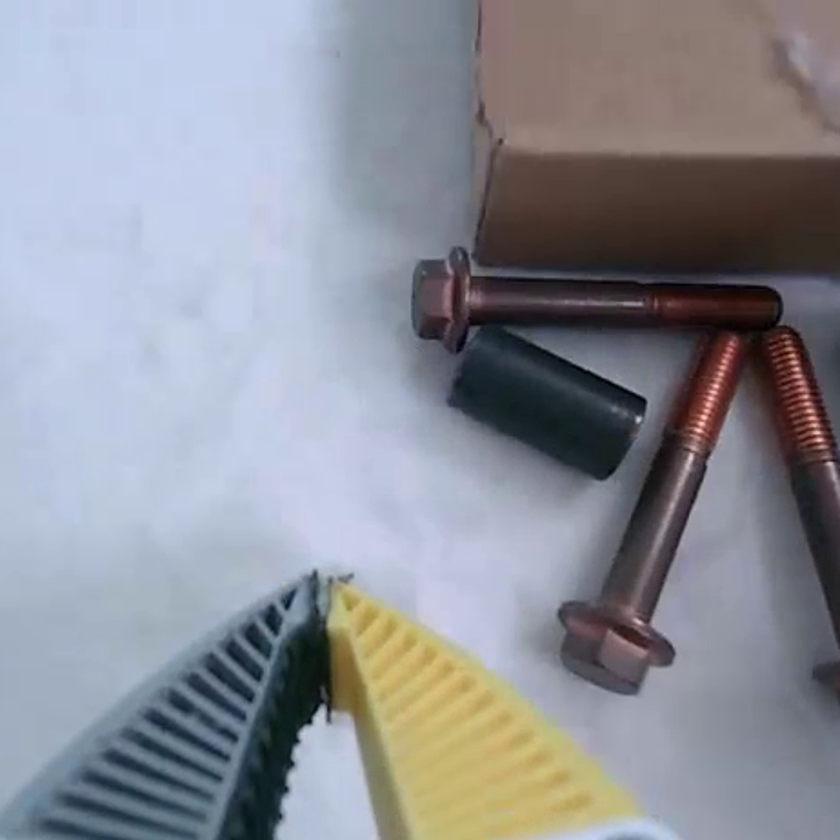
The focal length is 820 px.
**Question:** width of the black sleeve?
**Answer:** ~1.7 cm

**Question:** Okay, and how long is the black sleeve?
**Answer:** ~3.5 cm

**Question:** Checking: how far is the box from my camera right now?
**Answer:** ~14.8 cm

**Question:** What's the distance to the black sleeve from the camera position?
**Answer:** ~15.3 cm

